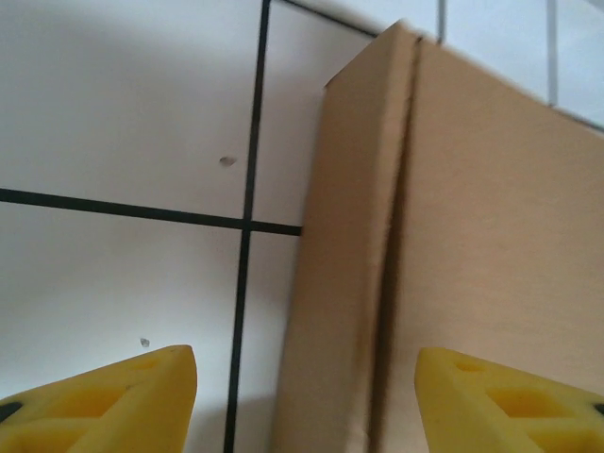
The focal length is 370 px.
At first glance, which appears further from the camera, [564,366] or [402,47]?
[564,366]

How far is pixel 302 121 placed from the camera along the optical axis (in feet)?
0.53

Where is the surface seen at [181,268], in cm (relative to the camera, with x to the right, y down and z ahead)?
(-4.2, 1.4, 13.3)

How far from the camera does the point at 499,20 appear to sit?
0.738 feet

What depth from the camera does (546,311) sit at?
0.14m

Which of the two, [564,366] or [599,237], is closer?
[564,366]

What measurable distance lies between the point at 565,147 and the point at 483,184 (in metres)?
0.06

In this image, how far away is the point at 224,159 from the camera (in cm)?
14.4

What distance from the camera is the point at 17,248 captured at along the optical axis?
0.371 feet

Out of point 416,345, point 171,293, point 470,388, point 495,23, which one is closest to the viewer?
point 470,388

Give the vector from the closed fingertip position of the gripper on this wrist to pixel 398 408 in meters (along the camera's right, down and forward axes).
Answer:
(0.025, 0.014, 0.005)

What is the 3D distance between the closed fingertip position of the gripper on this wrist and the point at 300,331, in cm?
4.2

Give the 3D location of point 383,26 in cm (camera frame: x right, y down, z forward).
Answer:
(4.1, -10.0, 18.4)

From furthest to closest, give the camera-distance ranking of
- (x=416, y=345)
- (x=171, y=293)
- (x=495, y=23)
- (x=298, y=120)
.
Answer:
(x=495, y=23), (x=298, y=120), (x=171, y=293), (x=416, y=345)

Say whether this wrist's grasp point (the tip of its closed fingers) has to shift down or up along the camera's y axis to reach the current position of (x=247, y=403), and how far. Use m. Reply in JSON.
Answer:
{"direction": "down", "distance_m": 0.031}

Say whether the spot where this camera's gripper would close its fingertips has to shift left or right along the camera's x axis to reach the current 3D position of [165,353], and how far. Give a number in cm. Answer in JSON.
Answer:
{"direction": "left", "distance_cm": 3.2}

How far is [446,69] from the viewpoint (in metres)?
0.12

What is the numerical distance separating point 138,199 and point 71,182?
21 mm

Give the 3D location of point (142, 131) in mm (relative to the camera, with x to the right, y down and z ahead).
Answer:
(-56, -34, 131)

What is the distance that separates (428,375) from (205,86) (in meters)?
0.12

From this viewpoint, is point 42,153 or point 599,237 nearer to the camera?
point 42,153

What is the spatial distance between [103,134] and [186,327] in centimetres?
7.2

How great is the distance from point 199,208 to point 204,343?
5.0 cm

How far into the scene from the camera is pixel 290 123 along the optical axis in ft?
0.52

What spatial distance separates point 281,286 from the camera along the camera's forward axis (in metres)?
0.15

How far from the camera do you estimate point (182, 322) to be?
0.433ft

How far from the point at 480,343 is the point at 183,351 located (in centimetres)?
9.0
